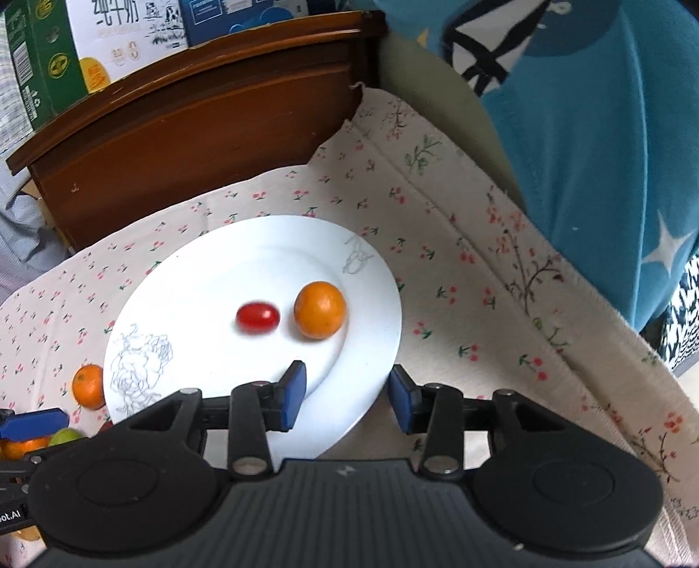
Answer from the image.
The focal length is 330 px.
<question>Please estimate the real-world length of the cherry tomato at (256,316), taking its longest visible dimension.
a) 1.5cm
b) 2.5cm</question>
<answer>b</answer>
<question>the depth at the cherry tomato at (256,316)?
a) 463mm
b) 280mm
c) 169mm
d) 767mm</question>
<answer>c</answer>
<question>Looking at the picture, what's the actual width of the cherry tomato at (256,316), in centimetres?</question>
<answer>1.7cm</answer>
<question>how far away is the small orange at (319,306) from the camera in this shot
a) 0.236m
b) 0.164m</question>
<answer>b</answer>
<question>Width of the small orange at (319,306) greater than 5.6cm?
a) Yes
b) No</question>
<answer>b</answer>
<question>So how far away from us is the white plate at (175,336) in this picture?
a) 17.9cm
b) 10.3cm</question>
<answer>a</answer>
